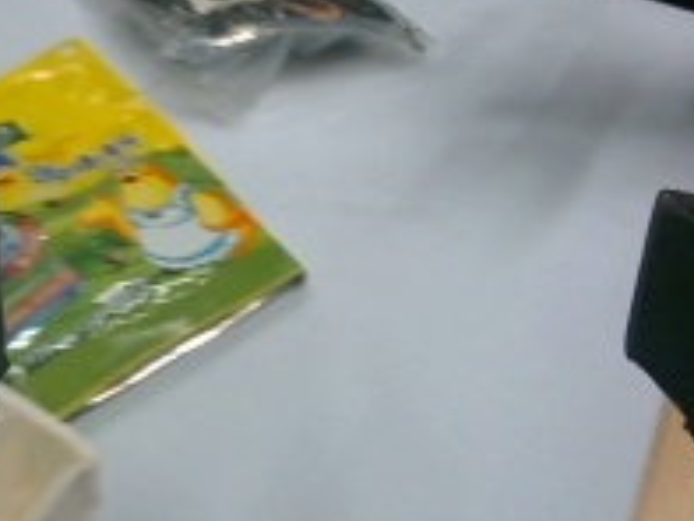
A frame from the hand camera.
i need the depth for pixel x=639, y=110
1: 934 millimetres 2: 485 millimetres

2

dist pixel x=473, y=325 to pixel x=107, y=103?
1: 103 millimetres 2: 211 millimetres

2

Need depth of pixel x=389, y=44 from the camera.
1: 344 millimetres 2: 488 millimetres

2

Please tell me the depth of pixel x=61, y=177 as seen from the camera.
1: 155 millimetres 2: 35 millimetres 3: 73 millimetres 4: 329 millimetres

4

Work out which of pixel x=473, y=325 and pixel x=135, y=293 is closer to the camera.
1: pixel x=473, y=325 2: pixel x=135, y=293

2

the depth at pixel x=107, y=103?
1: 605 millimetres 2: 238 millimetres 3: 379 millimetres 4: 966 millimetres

3

